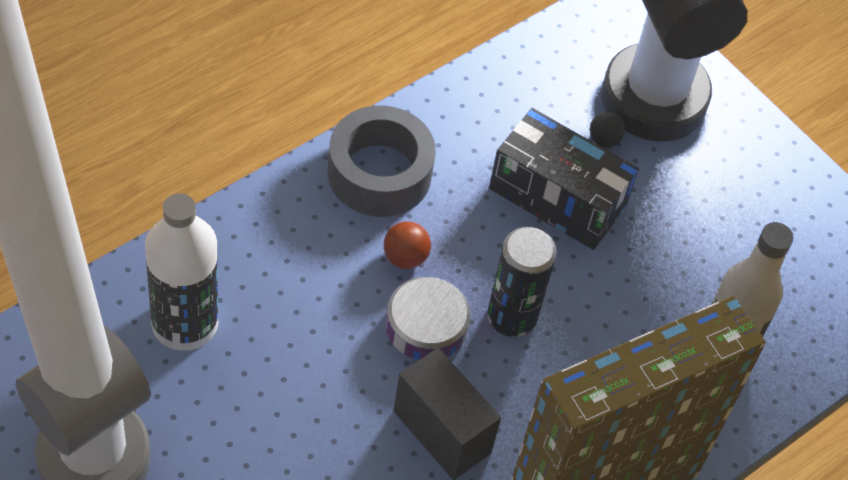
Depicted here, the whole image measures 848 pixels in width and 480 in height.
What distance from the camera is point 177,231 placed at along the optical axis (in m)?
1.594

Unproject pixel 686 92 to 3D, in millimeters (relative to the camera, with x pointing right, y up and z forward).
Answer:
(293, 165, 1921)

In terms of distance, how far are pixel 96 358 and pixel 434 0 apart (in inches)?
58.81

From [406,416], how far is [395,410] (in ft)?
0.065

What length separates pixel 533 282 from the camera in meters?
1.688

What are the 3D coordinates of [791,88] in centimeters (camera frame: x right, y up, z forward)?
(60.2, 24.8, 281.7)

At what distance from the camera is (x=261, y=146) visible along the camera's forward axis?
104.56 inches

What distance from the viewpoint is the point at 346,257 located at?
71.52 inches

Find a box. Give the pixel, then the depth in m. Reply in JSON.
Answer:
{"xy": [562, 178], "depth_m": 1.808}

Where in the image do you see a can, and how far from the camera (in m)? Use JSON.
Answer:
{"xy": [521, 281], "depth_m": 1.687}

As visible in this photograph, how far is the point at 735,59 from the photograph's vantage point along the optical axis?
2.841 meters

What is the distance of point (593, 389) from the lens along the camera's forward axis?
1.446m

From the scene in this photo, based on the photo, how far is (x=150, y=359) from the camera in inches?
68.05

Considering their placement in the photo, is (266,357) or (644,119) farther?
(644,119)

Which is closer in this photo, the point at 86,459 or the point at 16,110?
the point at 16,110

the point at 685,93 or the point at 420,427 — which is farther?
the point at 685,93

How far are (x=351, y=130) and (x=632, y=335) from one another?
37.1 centimetres

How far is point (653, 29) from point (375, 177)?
33.7cm

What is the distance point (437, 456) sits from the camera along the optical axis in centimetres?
168.7
